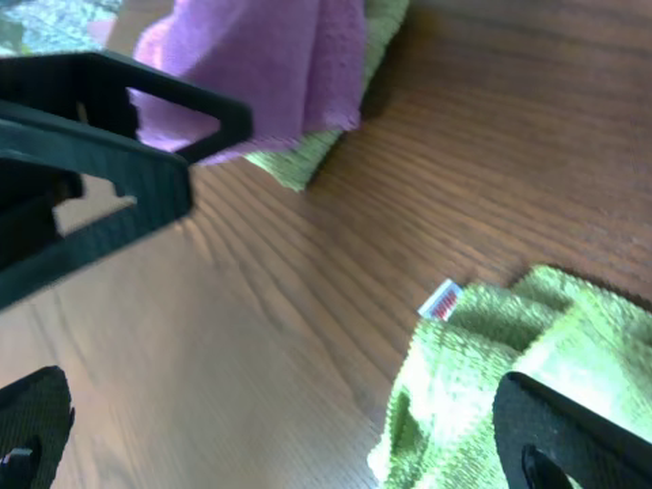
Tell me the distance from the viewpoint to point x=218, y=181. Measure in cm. 36.6
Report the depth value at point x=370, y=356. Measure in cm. 23.5
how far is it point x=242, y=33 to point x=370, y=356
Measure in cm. 18.4
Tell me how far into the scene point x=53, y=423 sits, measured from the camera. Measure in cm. 8.4
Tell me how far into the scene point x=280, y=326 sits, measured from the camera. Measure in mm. 281
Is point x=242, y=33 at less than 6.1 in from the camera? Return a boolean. False
